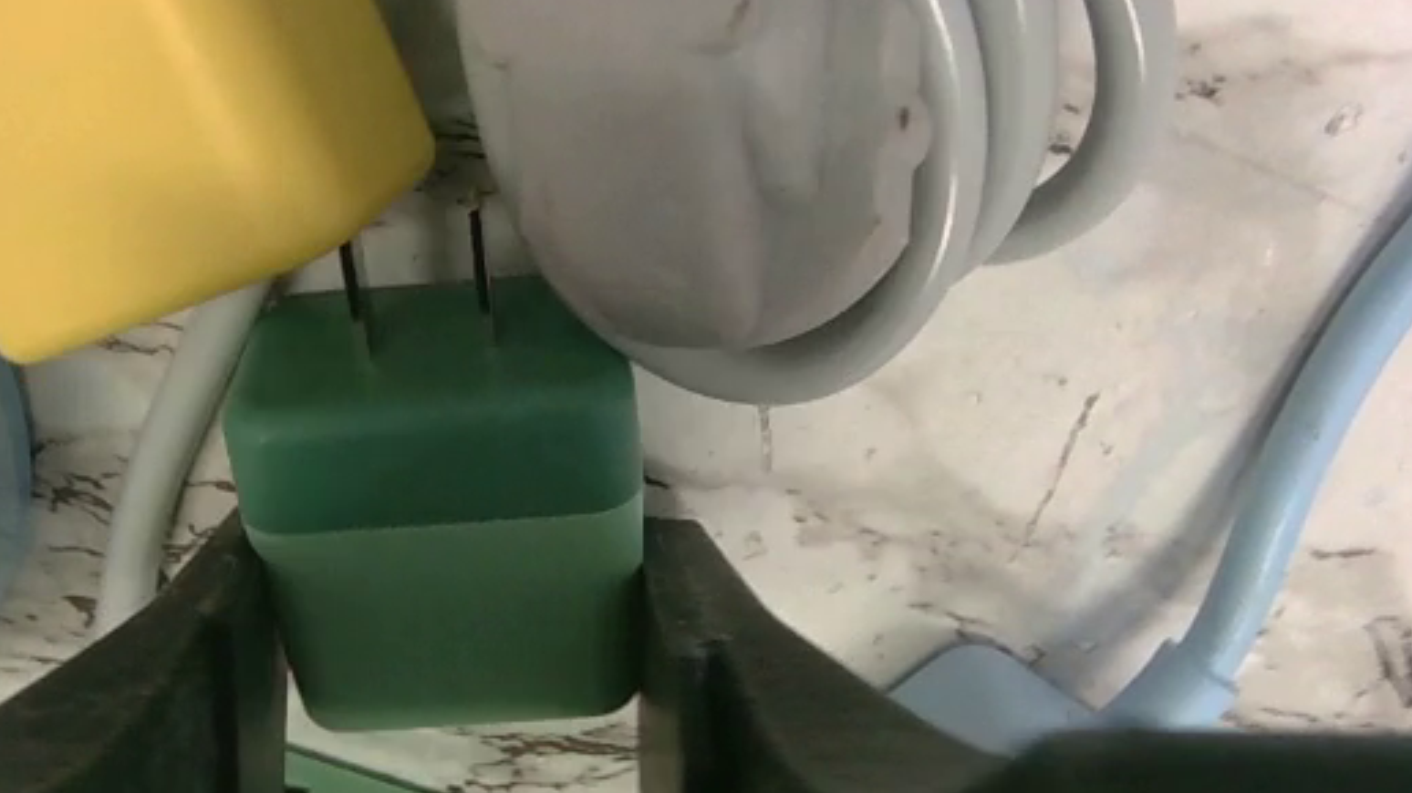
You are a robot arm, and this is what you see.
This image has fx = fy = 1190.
Operator: Pushing the green plug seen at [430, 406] rightward: does that bring it nearer the image centre?
Options: no | yes
Robot: yes
Operator: Because of the green plug, which side of the frame is the risky lane, left or right?
Options: left | right
Robot: left
